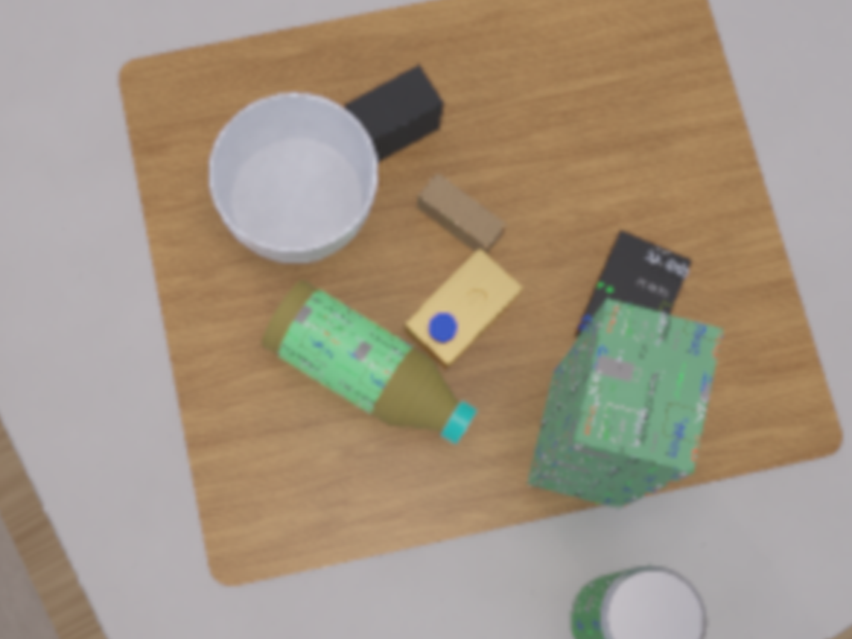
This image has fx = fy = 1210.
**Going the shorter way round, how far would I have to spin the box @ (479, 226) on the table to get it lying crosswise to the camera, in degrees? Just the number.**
38

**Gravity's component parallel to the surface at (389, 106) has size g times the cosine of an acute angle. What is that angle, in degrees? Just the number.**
90

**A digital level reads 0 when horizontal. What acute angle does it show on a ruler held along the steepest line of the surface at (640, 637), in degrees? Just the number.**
0

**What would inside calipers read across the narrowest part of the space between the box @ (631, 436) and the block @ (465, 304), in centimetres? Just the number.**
5.8

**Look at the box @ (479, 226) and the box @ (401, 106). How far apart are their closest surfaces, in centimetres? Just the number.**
3.8

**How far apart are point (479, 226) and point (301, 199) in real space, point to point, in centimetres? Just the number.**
14.0

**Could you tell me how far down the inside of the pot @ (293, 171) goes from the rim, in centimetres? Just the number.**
5.7

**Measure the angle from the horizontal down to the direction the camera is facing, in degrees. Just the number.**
75

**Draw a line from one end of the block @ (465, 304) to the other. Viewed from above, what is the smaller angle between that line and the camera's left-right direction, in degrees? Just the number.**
47

